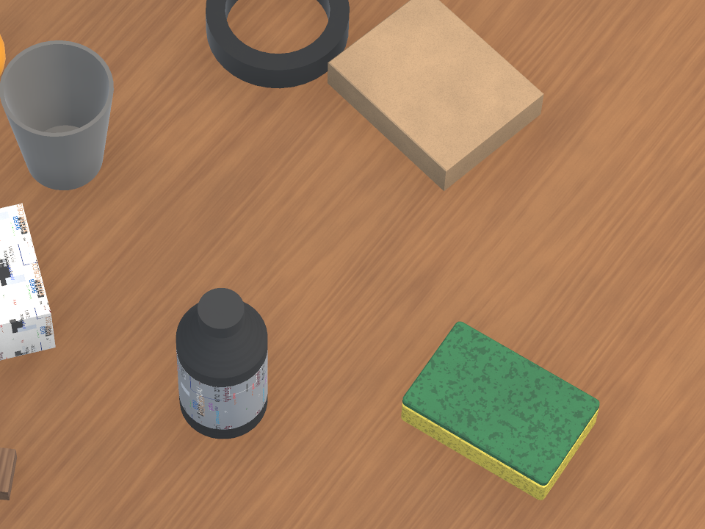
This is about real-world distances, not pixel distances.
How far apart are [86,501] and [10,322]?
5.11 inches

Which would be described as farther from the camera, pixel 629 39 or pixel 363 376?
pixel 629 39

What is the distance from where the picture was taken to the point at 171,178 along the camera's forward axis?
208.6 cm

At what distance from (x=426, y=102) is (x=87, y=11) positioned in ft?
0.867

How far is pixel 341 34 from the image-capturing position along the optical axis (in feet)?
6.955

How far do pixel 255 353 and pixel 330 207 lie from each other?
198 millimetres

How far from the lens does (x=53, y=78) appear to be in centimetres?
205.8

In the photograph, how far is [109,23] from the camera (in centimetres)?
214.8

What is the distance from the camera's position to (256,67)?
6.904 feet

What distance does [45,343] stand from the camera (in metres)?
2.008

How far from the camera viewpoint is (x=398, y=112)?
6.836ft

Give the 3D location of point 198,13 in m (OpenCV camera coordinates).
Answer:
(-0.113, -0.184, 2.154)

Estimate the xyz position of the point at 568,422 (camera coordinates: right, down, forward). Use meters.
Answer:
(0.145, 0.106, 1.966)

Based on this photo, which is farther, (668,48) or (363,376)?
(668,48)

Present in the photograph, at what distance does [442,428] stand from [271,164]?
249 mm

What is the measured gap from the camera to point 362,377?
2012 mm

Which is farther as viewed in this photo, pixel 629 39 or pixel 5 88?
pixel 629 39
